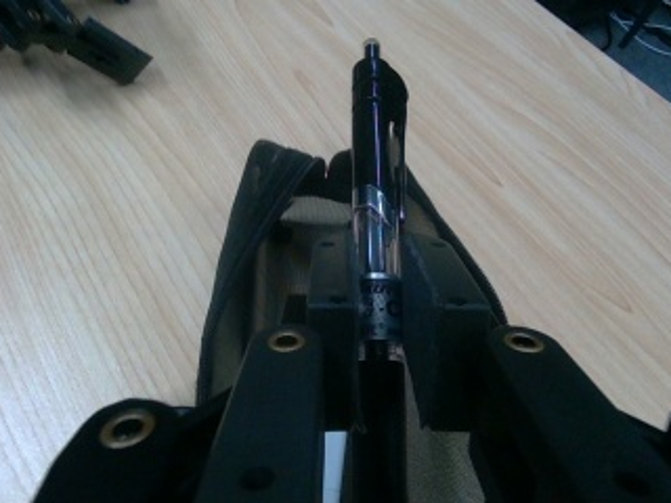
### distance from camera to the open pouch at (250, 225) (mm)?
154 millimetres

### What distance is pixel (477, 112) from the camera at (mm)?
312 millimetres

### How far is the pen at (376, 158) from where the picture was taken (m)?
0.130 metres

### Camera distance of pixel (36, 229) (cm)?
21.7 centimetres

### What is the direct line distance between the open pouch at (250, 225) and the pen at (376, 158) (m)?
0.050 metres

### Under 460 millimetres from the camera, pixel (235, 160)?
Yes

